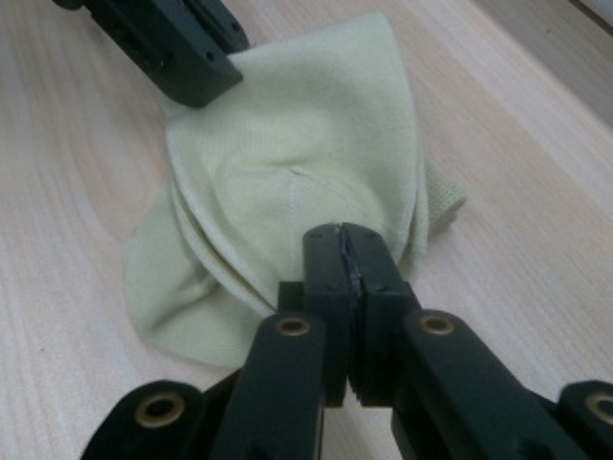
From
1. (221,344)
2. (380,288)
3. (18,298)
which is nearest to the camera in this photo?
(380,288)

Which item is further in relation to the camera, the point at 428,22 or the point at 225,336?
the point at 428,22

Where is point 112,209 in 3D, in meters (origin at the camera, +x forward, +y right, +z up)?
(0.139, -0.066, 0.007)

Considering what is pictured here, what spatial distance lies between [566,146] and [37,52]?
20.7 centimetres

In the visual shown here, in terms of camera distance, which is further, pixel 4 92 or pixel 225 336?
pixel 4 92

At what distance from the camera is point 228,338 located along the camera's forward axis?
100mm

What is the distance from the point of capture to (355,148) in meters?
0.106

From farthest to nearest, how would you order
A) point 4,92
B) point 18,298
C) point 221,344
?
point 4,92
point 18,298
point 221,344

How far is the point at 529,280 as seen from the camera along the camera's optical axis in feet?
0.408

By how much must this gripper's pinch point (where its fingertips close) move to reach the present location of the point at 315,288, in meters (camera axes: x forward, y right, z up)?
(-0.041, -0.006, -0.004)

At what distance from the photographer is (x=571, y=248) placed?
0.420 feet

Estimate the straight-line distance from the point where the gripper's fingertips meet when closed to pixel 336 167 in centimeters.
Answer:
2.3

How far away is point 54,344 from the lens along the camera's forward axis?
4.81 inches

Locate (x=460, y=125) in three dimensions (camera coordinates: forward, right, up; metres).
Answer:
(0.147, 0.054, 0.037)

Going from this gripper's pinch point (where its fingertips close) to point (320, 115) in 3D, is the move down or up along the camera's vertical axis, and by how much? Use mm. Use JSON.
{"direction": "up", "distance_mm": 37}

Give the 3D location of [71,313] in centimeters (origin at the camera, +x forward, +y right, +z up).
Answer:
(12.6, -7.2, -2.6)

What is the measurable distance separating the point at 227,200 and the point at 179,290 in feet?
0.083

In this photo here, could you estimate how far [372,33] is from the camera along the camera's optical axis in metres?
0.109

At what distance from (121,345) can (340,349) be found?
0.080 metres

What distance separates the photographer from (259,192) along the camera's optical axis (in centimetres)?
10.4

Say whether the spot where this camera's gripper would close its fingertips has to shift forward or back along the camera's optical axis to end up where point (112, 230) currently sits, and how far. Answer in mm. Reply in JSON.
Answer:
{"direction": "forward", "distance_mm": 24}

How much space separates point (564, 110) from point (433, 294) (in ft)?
0.279

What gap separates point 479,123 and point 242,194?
0.093 m

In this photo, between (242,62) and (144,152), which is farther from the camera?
(144,152)

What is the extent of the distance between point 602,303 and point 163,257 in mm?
124

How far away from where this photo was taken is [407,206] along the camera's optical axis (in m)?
0.098

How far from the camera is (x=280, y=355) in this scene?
59 mm
